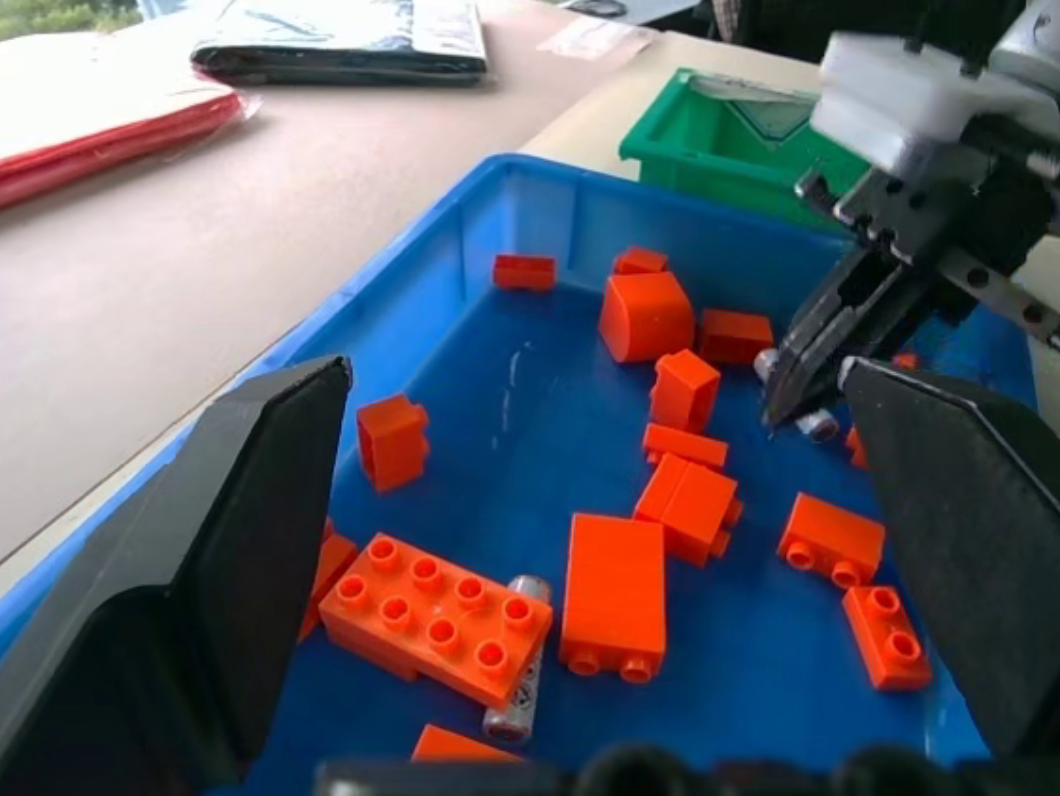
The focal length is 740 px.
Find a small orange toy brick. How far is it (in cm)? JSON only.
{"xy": [887, 644], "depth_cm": 20.5}
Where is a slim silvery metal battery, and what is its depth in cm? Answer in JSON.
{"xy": [510, 725], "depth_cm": 18.4}
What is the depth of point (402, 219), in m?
0.391
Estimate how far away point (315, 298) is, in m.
0.331
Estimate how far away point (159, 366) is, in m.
0.295
